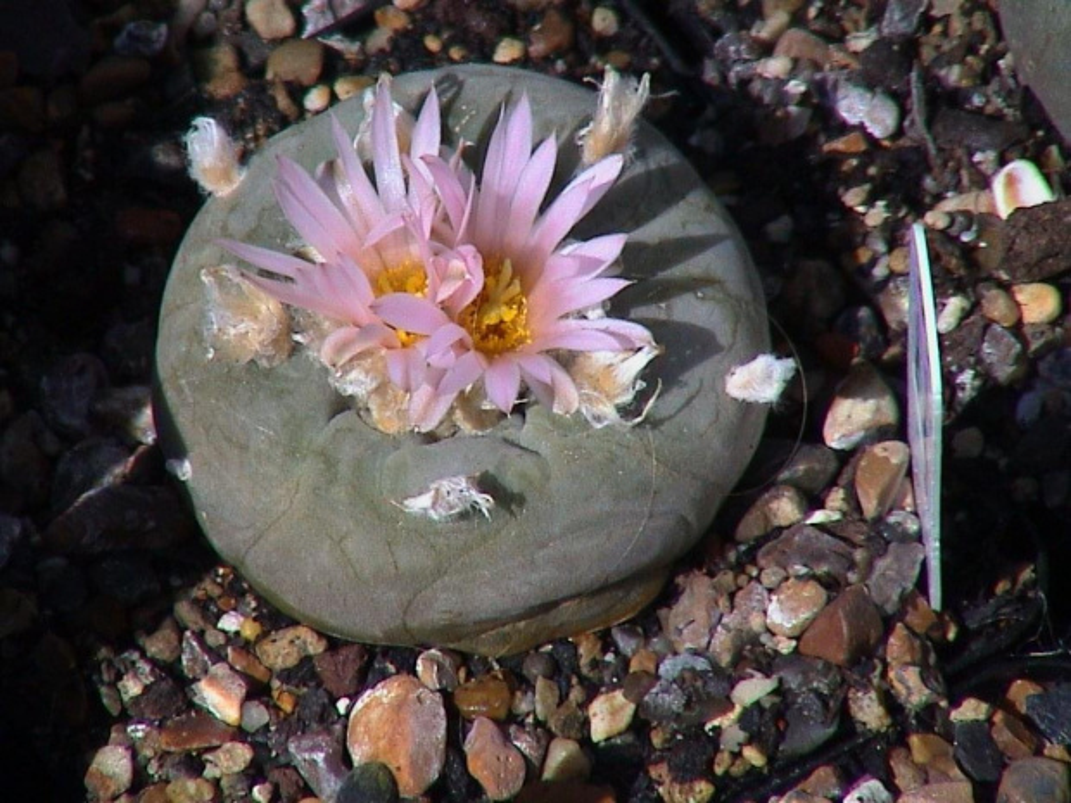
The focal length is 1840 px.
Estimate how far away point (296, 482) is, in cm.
20.9
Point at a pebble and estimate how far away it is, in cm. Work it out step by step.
Position in the image: (399, 733)
Edges: (379, 682), (425, 788)
Size in pixels = sqrt((425 - 379)**2 + (788 - 682)**2) = 116 px
Actual size ~ 1.5 cm
Depth = focal length * actual size / size in pixels = 1840 * 1.5 / 116 = 23.8 cm
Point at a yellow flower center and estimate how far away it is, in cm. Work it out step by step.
Position in the image: (498, 311)
Edges: (493, 354), (501, 259)
Size in pixels = sqrt((501 - 493)**2 + (354 - 259)**2) = 95 px
Actual size ~ 1.1 cm
Depth = focal length * actual size / size in pixels = 1840 * 1.1 / 95 = 21.3 cm
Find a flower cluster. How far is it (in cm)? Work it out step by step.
Position in the image: (451, 277)
Edges: (275, 190), (648, 360)
Size in pixels = sqrt((648 - 275)**2 + (360 - 190)**2) = 410 px
Actual size ~ 4.5 cm
Depth = focal length * actual size / size in pixels = 1840 * 4.5 / 410 = 20.2 cm
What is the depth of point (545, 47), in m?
0.290
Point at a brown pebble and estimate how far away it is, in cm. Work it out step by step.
Position in the image: (843, 629)
Edges: (811, 657), (873, 603)
Size in pixels = sqrt((873 - 811)**2 + (657 - 603)**2) = 82 px
Actual size ~ 1.1 cm
Depth = focal length * actual size / size in pixels = 1840 * 1.1 / 82 = 24.7 cm
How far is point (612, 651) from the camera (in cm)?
24.8
